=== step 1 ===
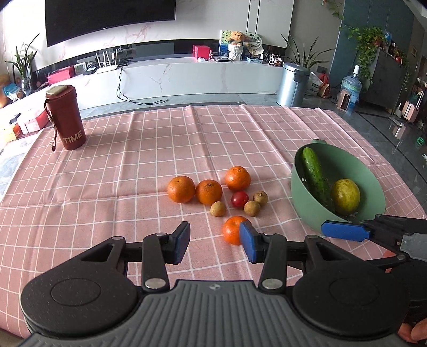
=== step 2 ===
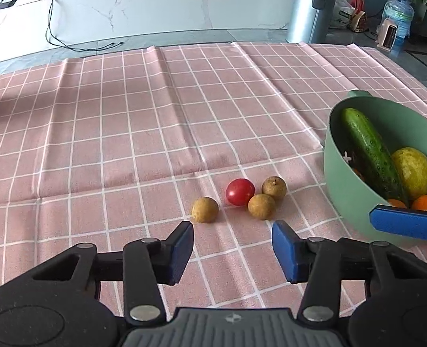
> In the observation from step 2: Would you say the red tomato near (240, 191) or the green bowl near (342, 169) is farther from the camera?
The red tomato is deeper.
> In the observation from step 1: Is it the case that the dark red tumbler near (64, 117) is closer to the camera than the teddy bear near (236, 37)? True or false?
True
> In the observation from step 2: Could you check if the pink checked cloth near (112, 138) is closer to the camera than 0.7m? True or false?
True
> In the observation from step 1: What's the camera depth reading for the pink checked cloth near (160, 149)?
That's 0.424m.
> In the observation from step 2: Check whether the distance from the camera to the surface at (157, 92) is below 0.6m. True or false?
True
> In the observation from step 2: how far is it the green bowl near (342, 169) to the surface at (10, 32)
The distance is about 1.745m.
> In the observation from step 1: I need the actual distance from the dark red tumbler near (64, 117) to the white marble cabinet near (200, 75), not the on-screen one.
The distance is about 1.419m.
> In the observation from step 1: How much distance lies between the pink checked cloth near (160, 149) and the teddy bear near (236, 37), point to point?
Somewhere around 1.650m.
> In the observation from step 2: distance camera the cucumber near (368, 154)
0.280m from the camera.
